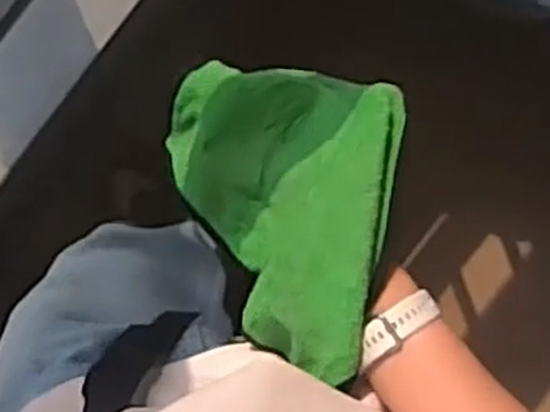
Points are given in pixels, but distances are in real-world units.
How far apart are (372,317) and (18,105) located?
65.8 cm

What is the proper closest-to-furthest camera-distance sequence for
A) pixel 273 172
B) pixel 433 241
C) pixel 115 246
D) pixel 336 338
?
pixel 336 338
pixel 273 172
pixel 115 246
pixel 433 241

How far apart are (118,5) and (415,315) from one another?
0.704 meters

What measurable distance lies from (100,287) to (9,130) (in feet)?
0.978

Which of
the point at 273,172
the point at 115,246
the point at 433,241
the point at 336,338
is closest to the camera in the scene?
the point at 336,338

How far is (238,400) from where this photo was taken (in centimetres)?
47.0

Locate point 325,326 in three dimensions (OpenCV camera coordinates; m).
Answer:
(0.031, 0.075, 0.565)

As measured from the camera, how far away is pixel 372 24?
1692 millimetres

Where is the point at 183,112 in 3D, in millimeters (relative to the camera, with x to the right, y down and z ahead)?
(-63, -65, 647)

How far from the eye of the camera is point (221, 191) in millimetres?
642

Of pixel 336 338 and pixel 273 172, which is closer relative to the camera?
pixel 336 338

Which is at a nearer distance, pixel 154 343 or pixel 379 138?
pixel 379 138

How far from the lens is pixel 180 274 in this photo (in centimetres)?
106.2

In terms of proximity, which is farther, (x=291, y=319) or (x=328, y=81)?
(x=328, y=81)

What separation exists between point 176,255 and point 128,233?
0.065 m

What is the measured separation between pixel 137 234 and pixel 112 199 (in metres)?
0.414

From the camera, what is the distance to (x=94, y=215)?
4.911ft

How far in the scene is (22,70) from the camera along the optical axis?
1.079 metres

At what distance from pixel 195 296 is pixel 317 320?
1.571 feet

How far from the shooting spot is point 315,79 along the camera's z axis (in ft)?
2.202

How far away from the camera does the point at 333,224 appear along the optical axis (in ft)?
1.880

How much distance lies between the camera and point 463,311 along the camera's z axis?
1.747m

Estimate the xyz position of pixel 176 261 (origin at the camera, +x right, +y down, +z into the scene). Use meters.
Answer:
(-0.116, 0.066, 1.088)
